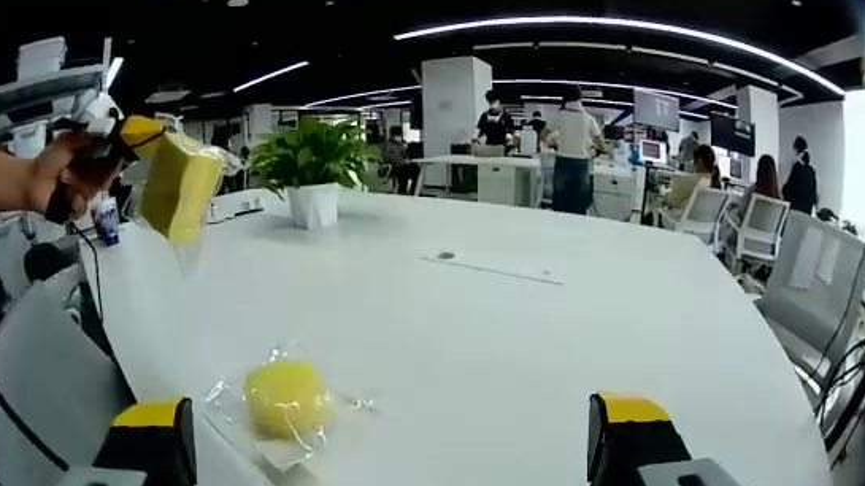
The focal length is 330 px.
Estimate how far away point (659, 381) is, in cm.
27.1
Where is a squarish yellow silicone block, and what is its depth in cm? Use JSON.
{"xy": [186, 169], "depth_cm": 23.3}
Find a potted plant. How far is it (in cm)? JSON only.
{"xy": [316, 158], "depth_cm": 85.8}
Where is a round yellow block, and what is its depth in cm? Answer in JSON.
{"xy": [284, 391], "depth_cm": 27.0}
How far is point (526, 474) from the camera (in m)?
0.212
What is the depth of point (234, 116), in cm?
559.2
